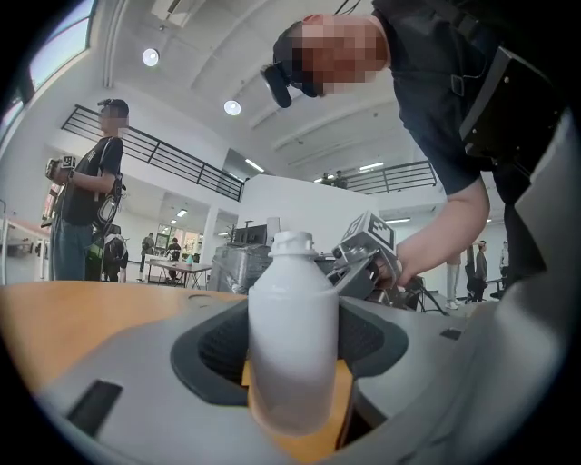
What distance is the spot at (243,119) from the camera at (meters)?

About 5.741 m.

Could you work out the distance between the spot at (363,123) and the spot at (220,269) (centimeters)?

Looks like 832.5 cm.

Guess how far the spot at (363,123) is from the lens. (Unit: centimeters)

Somewhere near 536.3 cm.

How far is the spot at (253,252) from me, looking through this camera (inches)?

The depth is 67.0 in.

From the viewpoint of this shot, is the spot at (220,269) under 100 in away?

yes

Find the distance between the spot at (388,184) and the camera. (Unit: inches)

Estimated at 182.0 in.

